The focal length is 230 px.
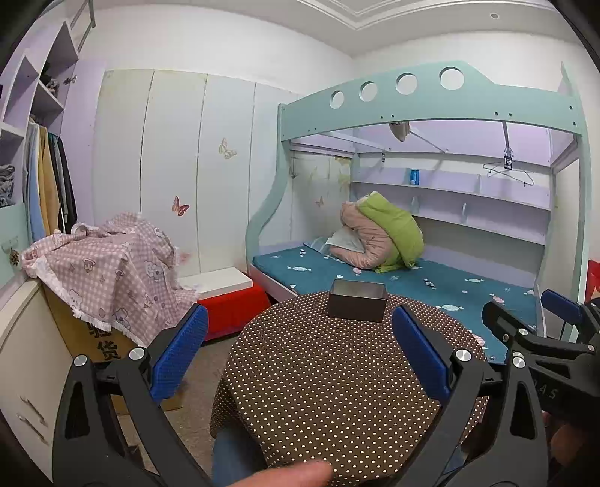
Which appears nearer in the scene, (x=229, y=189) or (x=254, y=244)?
(x=229, y=189)

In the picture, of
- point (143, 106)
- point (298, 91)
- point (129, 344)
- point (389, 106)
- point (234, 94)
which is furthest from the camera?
point (298, 91)

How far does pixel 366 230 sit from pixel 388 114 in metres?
0.866

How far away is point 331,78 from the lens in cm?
189.6

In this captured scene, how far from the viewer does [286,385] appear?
0.343 meters

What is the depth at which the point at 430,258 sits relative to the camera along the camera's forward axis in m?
1.769

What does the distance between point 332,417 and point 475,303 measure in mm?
1250

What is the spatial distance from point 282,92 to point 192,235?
1.351 meters

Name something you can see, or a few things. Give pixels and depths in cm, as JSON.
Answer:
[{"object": "draped pink cloth", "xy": [109, 270], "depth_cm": 56.5}, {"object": "small dark box", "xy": [357, 304], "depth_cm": 53.7}]

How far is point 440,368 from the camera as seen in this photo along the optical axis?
0.063 metres

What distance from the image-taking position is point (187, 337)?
8.8 cm

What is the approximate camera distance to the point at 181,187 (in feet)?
4.449

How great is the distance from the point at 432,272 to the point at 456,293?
35.6 centimetres

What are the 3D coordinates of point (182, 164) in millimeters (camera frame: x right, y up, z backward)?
(-783, 511, -1325)

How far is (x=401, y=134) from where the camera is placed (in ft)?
3.384

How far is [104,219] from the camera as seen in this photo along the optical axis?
1.054 meters

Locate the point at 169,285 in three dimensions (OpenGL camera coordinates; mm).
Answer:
(-674, -225, -1031)
